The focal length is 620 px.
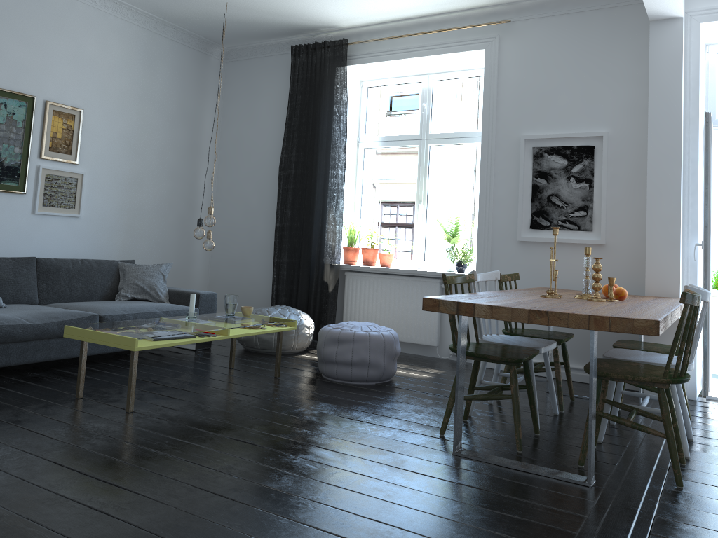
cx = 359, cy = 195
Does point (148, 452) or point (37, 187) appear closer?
point (148, 452)

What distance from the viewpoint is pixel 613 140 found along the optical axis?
4860 millimetres

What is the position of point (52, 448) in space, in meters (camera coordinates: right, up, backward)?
(-1.31, -1.08, -2.64)

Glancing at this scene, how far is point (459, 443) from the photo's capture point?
2912 millimetres

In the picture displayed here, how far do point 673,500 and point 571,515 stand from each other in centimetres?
52

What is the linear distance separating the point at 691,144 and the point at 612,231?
847mm

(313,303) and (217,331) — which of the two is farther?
(313,303)

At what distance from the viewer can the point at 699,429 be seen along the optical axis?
11.7 feet

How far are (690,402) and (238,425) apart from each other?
10.3 ft

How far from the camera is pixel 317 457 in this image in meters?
2.73

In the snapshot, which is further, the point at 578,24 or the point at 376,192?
the point at 376,192

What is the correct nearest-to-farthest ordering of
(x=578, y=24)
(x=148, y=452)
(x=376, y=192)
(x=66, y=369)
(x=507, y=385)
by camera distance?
(x=148, y=452) < (x=507, y=385) < (x=66, y=369) < (x=578, y=24) < (x=376, y=192)

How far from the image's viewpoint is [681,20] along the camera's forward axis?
14.8ft

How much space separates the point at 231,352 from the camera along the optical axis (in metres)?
4.54

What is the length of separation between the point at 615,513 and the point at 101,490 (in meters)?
1.89

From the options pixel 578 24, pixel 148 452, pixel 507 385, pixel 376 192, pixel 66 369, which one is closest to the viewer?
pixel 148 452

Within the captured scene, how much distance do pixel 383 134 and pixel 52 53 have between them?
10.4 feet

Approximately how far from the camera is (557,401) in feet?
13.4

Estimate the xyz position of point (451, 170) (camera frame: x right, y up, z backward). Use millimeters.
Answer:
(905, 245, -6061)

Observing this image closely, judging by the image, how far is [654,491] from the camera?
8.35ft

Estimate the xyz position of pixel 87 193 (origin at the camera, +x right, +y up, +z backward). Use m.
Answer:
(-2.45, 0.02, -5.58)

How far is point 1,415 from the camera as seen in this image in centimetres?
306

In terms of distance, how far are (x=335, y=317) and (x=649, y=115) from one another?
3.22m
